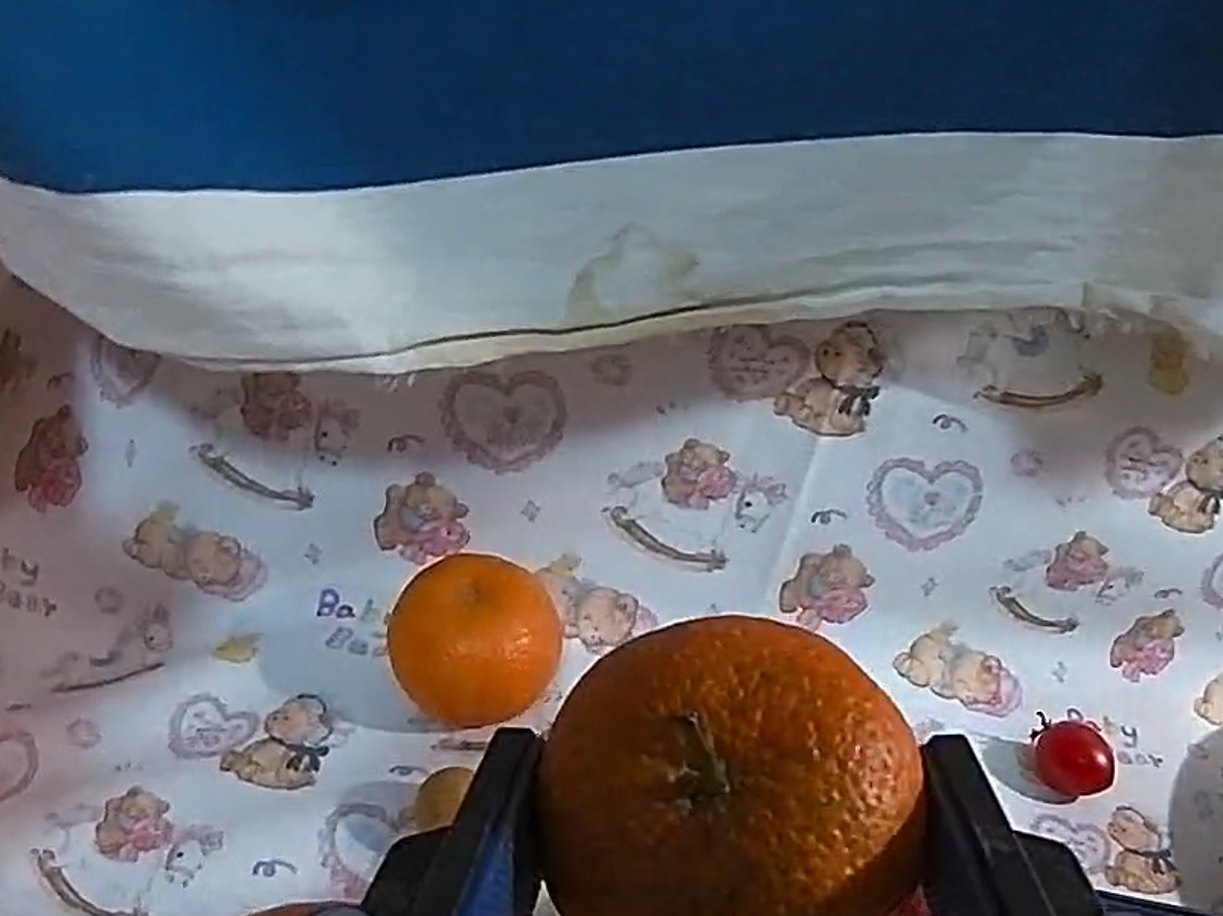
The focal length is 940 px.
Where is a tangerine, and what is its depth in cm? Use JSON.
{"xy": [729, 790], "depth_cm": 10.1}
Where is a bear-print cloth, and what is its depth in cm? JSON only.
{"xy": [1027, 515], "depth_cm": 29.2}
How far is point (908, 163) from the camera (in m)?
0.197
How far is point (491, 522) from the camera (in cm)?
28.2
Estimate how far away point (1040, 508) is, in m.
0.290
